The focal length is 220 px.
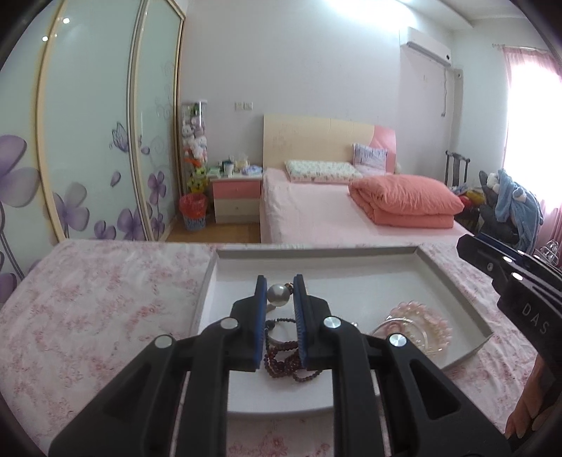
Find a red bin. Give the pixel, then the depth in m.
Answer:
[193, 211], 1.767 m

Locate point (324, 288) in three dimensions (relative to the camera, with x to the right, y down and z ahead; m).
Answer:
(0.056, 0.075, 0.266)

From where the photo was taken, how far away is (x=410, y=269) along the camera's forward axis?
0.300m

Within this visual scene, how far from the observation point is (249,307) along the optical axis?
89mm

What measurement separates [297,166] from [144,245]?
1.643m

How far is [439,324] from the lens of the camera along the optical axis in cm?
18.0

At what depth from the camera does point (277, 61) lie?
163.3 cm

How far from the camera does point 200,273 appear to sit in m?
0.283

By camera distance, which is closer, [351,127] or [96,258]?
[96,258]

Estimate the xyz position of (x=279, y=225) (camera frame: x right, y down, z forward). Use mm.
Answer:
(-5, -20, 1091)

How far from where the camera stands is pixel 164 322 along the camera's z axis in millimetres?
201

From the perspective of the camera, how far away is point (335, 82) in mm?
1775

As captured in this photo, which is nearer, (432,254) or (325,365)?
(325,365)

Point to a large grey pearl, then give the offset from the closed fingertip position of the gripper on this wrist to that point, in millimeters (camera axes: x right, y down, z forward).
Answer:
[279, 298], offset (0, 4, -12)

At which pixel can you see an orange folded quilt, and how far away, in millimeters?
[404, 204], 1039 millimeters

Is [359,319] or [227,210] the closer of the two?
[359,319]

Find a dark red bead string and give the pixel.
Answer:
[285, 364]

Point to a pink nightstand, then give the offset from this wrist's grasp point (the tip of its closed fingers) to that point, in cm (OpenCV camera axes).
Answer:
(237, 197), offset (-37.8, -31.8, 174.3)

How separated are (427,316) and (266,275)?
0.698ft

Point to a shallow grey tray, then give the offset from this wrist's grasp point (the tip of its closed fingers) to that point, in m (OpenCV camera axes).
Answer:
(316, 251), offset (0.050, -0.004, 0.164)

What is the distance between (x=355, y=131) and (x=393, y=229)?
1.341 m

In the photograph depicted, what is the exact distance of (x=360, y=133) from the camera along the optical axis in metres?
1.982

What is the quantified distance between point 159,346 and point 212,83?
225.4 centimetres
